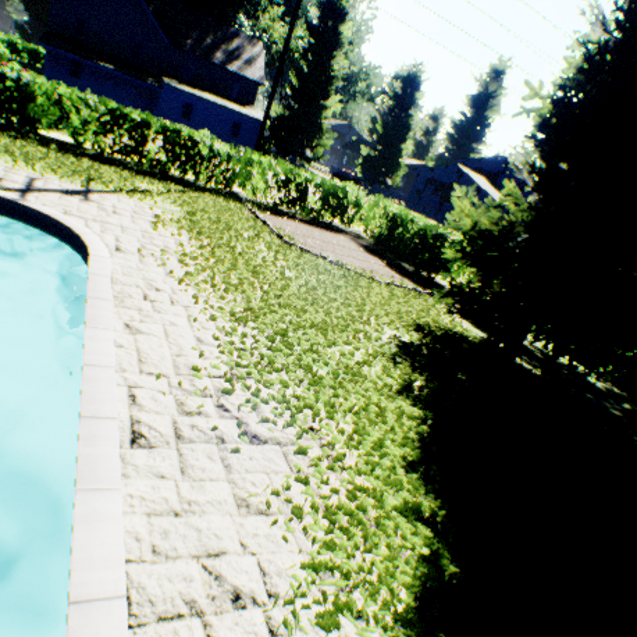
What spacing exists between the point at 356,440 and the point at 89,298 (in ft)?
12.6

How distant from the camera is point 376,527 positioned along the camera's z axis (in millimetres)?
3823

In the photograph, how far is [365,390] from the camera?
20.3 ft

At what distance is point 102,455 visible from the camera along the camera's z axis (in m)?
3.36

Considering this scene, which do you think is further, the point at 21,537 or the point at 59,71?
the point at 59,71

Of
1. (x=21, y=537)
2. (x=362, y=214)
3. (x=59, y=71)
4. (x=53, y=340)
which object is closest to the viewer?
(x=21, y=537)

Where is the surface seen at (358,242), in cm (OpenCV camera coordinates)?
(157, -303, 1833)

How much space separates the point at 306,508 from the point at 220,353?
2538 mm

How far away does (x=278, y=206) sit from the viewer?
18.9 m

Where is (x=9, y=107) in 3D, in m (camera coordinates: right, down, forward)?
(-9.56, -6.48, 13.58)

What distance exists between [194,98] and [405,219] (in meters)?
34.7

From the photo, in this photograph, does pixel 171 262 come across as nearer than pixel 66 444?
No

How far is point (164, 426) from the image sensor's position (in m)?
4.00

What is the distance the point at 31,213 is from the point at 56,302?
1700 mm

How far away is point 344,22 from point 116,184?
36.9 m

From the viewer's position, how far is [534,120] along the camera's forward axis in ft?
28.4

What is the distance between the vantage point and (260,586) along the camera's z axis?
2.90 metres

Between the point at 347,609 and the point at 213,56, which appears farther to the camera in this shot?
the point at 213,56

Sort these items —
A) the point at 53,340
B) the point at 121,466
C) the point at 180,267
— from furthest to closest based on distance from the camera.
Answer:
the point at 53,340 → the point at 180,267 → the point at 121,466

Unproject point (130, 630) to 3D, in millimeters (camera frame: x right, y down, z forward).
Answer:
(-1058, 1754, 2350)

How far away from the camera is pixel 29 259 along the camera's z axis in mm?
8446

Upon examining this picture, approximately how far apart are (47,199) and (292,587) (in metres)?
9.09

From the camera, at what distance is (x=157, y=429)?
3.93 meters
